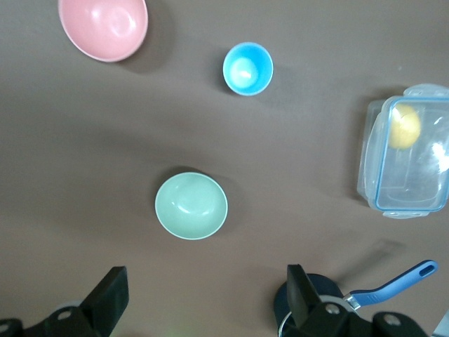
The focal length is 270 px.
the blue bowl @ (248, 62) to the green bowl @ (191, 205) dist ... 0.293 m
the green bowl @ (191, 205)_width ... 0.139 m
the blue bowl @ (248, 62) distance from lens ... 0.475 m
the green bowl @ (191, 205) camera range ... 0.553 m
